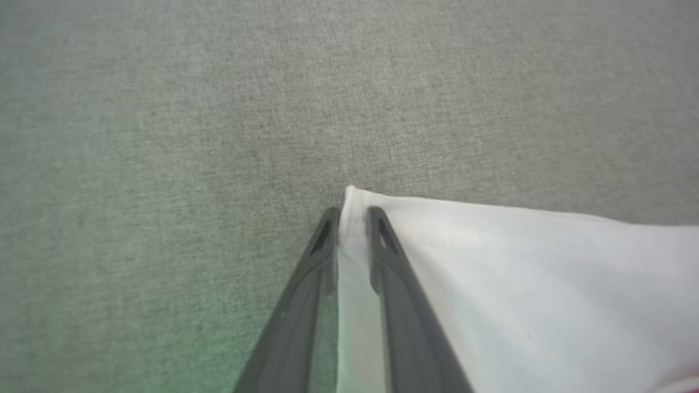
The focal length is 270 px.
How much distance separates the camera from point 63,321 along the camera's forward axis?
0.080m
